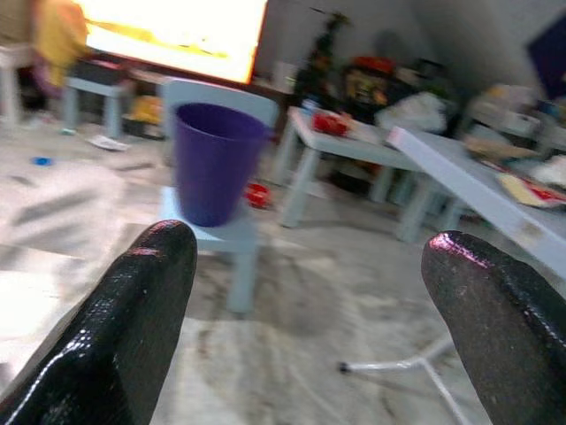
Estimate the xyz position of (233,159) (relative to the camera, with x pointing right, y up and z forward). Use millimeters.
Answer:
(-133, 135, 907)

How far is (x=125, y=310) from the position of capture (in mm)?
61

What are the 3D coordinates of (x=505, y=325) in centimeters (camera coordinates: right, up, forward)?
(4.3, -2.2, 7.0)

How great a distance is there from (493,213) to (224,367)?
0.784m

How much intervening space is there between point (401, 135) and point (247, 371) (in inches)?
29.45

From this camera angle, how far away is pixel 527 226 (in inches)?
20.33

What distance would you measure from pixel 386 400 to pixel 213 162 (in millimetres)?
848

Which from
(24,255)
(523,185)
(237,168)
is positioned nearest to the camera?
(523,185)

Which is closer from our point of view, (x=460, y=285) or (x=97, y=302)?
(x=97, y=302)

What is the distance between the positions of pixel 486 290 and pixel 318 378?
1.081 m

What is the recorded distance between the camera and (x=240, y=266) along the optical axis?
3.629 feet

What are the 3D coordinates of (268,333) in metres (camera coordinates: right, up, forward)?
(-0.055, -0.380, 1.136)

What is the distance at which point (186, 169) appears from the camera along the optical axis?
3.093 feet

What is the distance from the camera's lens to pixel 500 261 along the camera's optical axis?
0.077 meters

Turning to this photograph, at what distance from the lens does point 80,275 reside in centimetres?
113.7

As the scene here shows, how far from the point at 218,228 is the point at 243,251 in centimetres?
10.0

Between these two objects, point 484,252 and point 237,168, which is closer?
point 484,252

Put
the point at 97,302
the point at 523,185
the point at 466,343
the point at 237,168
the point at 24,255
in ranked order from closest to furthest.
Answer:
the point at 97,302, the point at 466,343, the point at 523,185, the point at 237,168, the point at 24,255

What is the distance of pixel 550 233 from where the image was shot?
488mm

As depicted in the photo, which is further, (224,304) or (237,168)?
(224,304)

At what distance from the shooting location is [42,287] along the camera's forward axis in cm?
106.4

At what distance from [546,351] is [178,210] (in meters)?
1.069

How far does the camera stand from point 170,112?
109.1 centimetres
